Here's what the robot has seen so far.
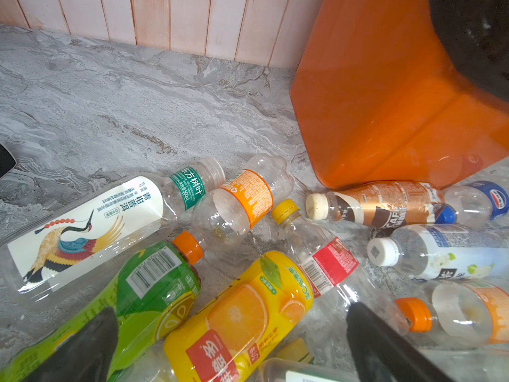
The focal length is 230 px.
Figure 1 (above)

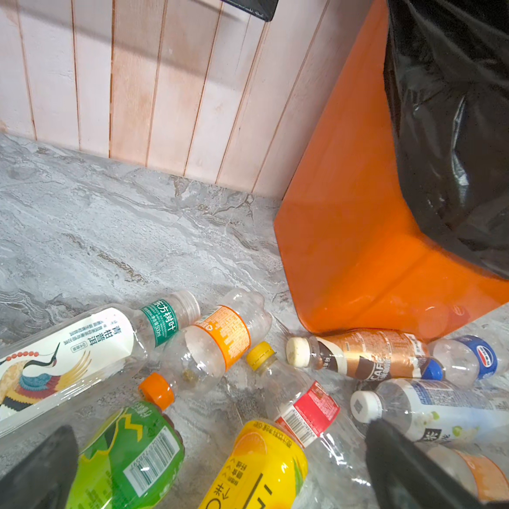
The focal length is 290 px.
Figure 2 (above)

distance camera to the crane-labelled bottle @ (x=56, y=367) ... 223 mm
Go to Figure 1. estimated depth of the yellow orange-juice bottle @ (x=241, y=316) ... 186 mm
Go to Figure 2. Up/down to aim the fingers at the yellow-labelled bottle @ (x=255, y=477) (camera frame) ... down
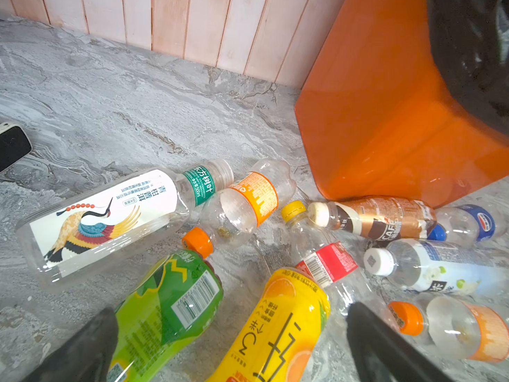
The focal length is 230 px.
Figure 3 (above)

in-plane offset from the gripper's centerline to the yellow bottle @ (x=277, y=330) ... right by 38 mm; down by 96 mm
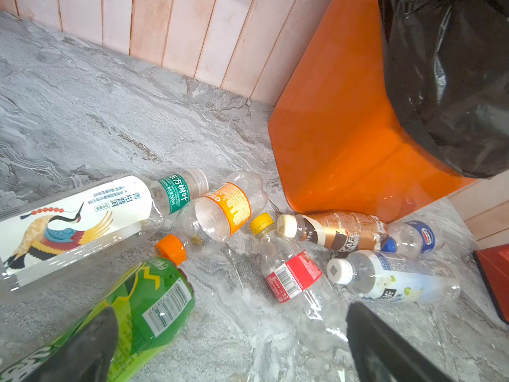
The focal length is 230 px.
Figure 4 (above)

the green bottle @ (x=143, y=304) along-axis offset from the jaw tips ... 58 mm
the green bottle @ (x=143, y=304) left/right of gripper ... left
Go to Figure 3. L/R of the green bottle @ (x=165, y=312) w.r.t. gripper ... left
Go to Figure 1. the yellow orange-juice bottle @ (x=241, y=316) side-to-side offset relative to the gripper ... right by 9 mm
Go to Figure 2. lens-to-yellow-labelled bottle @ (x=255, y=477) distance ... 219 mm
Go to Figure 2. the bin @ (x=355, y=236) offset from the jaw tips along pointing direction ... 233 mm
